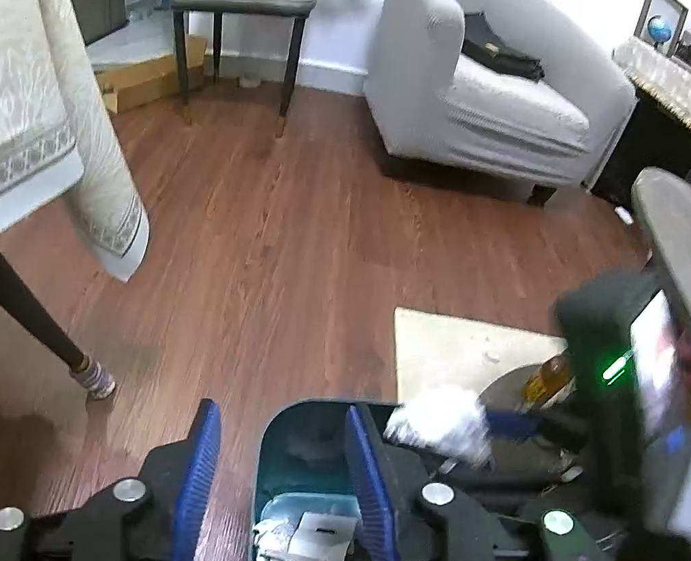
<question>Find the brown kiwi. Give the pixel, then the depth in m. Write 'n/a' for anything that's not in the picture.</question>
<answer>n/a</answer>
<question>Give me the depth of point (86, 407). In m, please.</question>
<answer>0.559 m</answer>
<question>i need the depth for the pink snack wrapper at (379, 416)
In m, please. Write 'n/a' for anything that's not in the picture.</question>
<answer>n/a</answer>
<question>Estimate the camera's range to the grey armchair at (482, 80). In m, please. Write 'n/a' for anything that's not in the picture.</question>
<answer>0.938 m</answer>
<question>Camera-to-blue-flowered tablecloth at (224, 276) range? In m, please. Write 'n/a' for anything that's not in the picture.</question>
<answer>n/a</answer>
